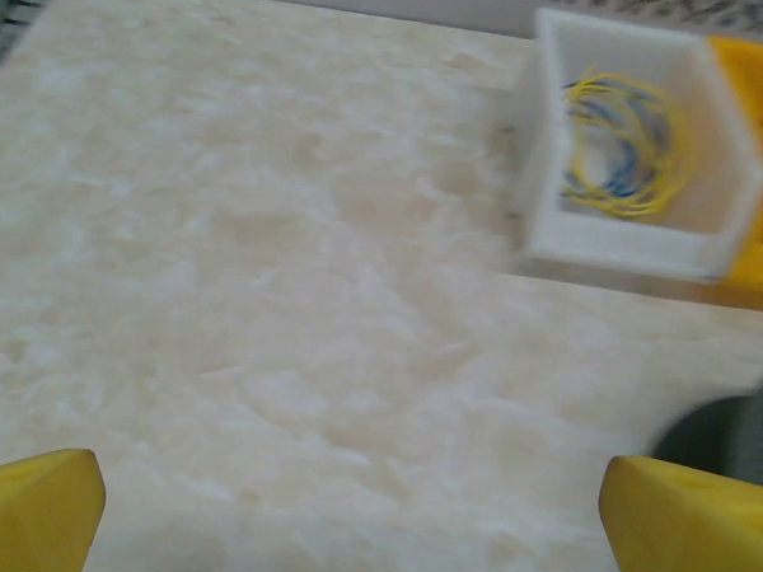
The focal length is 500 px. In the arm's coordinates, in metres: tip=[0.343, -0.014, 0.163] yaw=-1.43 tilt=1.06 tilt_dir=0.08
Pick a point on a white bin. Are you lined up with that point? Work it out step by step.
White bin: pixel (693, 242)
Going straight down, the gripper lands at: (308, 568)
Error right in the image ≈ 0.216 m
Error up in the image ≈ 0.170 m
Image right, in the arm's axes = (cos(yaw), sin(yaw)) = (cos(-1.43), sin(-1.43)) = (0.140, -0.990)
Image up, in the arm's axes = (-sin(yaw), cos(yaw)) = (0.990, 0.140)
Move = error right × image right + error up × image up = 0.216 × (0.140, -0.990) + 0.170 × (0.990, 0.140) = (0.199, -0.190) m
Goal = tip + move = (0.343, -0.014) + (0.199, -0.190) = (0.542, -0.204) m
Distance to move = √(0.199² + (-0.190)²) = 0.275 m
Lined up (within 0.02 m)? 0.275 ≥ 0.02, so no
